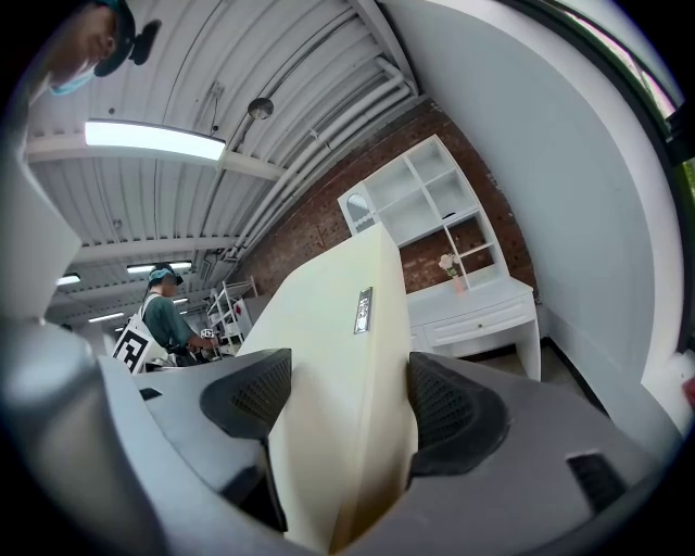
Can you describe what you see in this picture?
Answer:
A wide-angle view shows gripper fingers on either side of a pale cream object with a small dark label, with a white desk and shelves, people in caps and a ribbed white ceiling in the room beyond.
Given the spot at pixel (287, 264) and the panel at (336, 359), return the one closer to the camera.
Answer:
The panel at (336, 359)
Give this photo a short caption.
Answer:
Gripper around a cream-coloured object indoors
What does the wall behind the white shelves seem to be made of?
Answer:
Reddish-brown brick
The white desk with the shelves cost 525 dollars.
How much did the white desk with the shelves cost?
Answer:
525 dollars
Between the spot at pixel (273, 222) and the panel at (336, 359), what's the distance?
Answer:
About 2.97 metres
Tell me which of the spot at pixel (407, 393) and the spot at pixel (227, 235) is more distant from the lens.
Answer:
The spot at pixel (227, 235)
